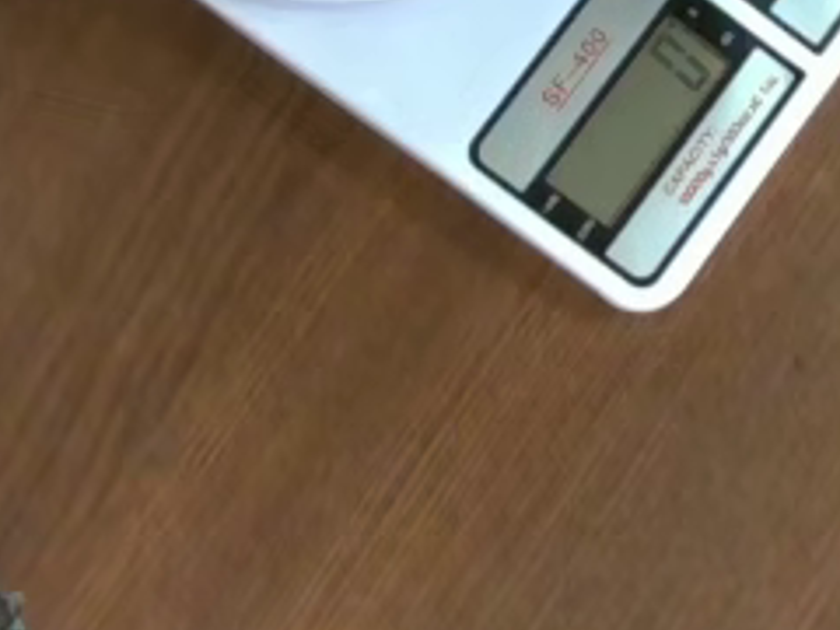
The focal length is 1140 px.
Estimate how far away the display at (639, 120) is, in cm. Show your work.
Actual span: about 5.1 cm
Endpoints: (576, 206), (699, 40)
Span in pixels = sqrt((699 - 576)^2 + (206 - 40)^2) = 207 px
Distance from the camera = focal length * actual span / span in pixels = 1140 * 5.1 / 207 = 28.1 cm
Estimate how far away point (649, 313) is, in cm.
29.2
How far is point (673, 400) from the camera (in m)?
0.289
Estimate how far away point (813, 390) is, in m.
0.289
